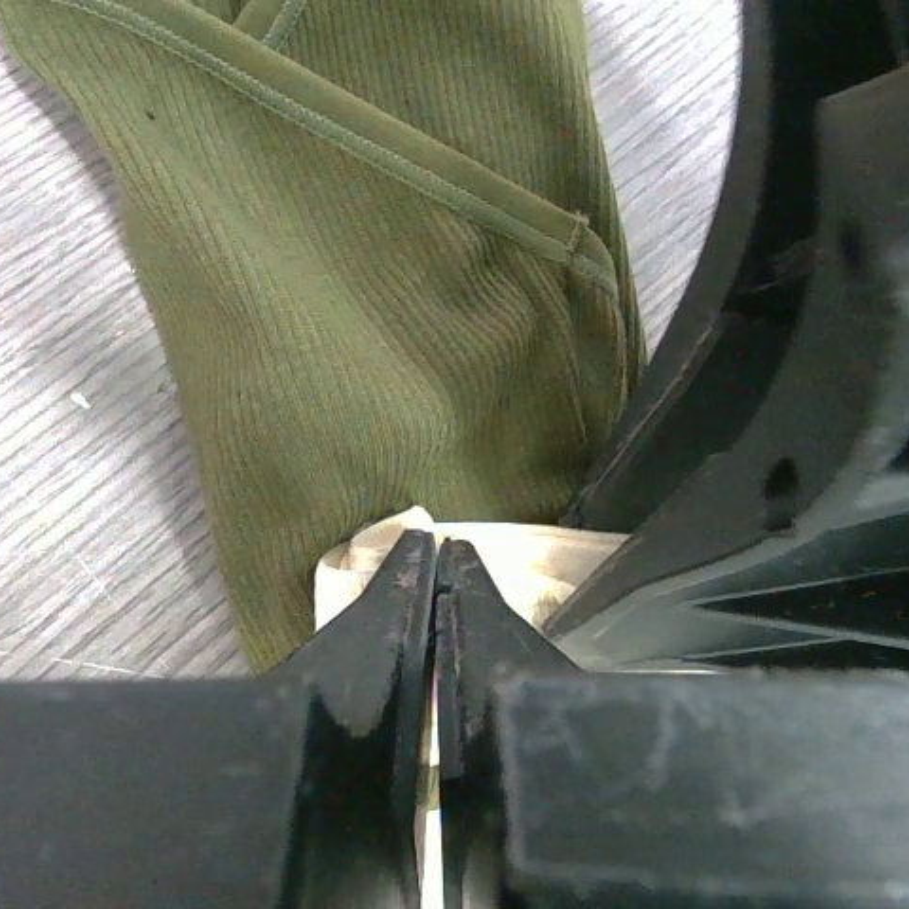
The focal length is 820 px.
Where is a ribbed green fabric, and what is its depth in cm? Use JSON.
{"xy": [353, 141], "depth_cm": 15.1}
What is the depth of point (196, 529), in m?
0.149
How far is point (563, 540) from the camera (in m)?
0.154
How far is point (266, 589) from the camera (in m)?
0.146
